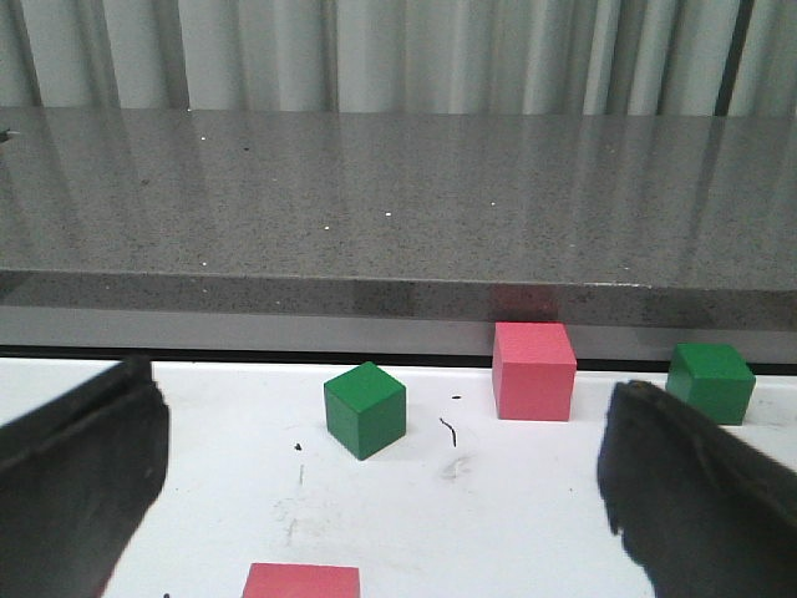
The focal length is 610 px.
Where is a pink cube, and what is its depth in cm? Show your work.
Pixel: (532, 351)
Edge pixels: (534, 323), (534, 419)
Apparent size = 419 - 323 = 96 px
True size ≈ 8.1 cm
Depth = focal length * true size / apparent size = 610 * 8.1 / 96 = 51.5 cm
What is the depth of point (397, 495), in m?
0.449
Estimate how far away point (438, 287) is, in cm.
54.5
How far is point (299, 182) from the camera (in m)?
0.768
